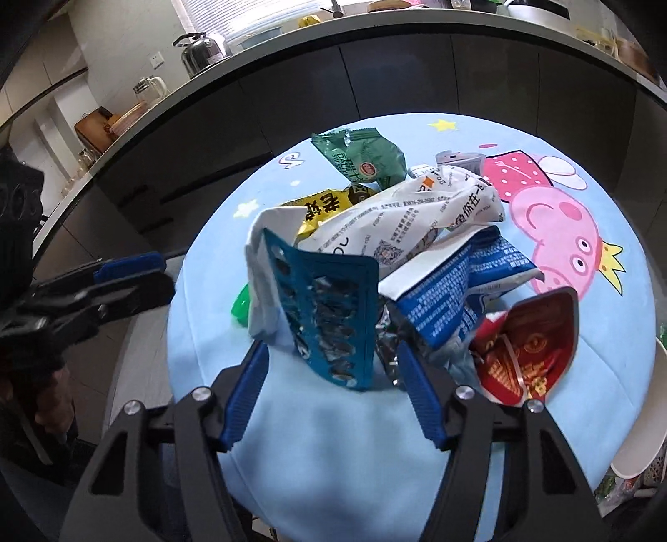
Prompt: Out of the green wrapper at x=362, y=158 and the point at x=334, y=255, which one is the farther away?
Response: the green wrapper at x=362, y=158

Prompt: What's the depth to the red pouch at x=525, y=355?
Response: 11.4 centimeters

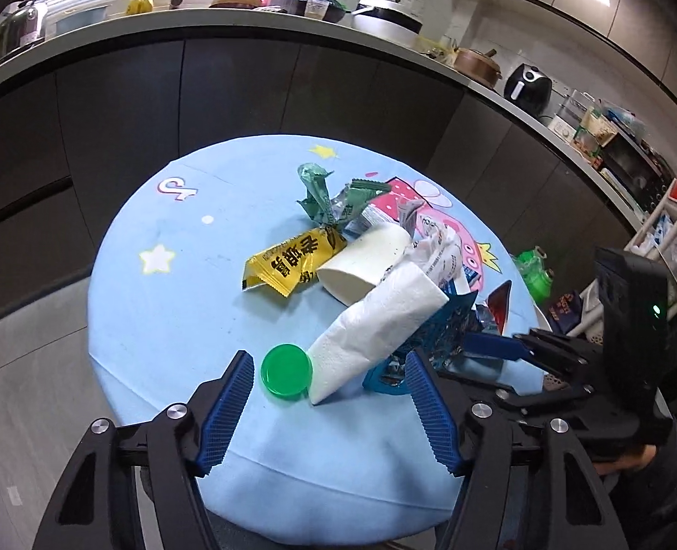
Prompt: Out of the point at x=289, y=234 and the paper cup at x=367, y=262, which one is the farther away?
Response: the point at x=289, y=234

Prompt: What's the depth to the point at x=488, y=222?
Response: 142.1 centimeters

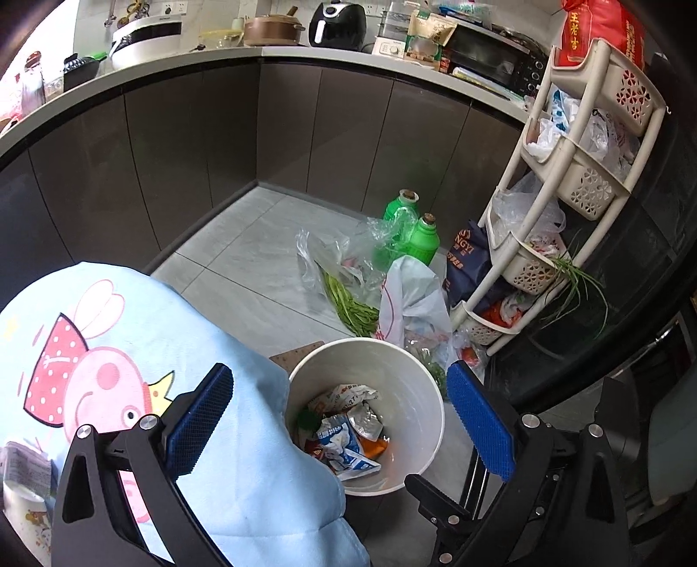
Prompt: Out of the point at x=249, y=141 and the light blue cartoon cloth at x=143, y=331, which one is the farther away?
Response: the point at x=249, y=141

Prompt: What's the depth to the point at x=406, y=309?
Response: 80.8 centimeters

